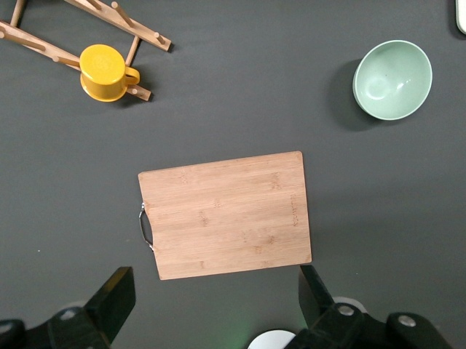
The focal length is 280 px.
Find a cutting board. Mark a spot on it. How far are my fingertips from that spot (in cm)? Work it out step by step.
Where the fingertips would meet: at (217, 284), depth ~ 16.4 cm
Cutting board: at (226, 215), depth ~ 58.1 cm
Ahead = object depth - fingertip depth = 58.1 - 16.4 = 41.7 cm
Right of the fingertips ~ -0.7 cm
Down from the fingertips ~ 1.6 cm
Distance = sqrt(ahead**2 + right**2 + down**2) = sqrt(41.7**2 + (-0.7)**2 + 1.6**2) = 41.7 cm
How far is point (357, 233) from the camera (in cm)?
59.5
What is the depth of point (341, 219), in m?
0.59
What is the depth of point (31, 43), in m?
0.45
